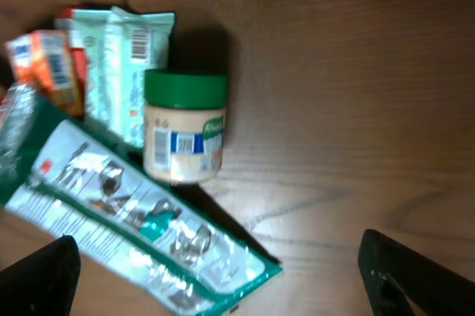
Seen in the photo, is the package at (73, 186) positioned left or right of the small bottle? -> left
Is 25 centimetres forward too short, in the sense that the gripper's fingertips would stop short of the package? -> nope
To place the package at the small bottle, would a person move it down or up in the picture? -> up
